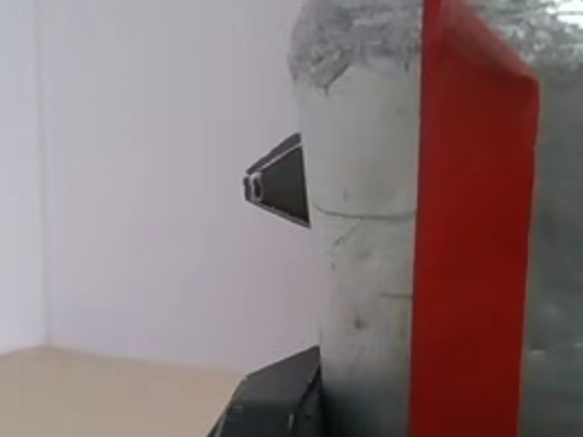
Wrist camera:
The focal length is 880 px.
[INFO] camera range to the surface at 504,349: 3 in
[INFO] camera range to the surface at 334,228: 3 in
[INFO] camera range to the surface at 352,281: 3 in
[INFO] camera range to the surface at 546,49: 3 in
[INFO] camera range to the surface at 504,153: 3 in
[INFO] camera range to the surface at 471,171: 3 in
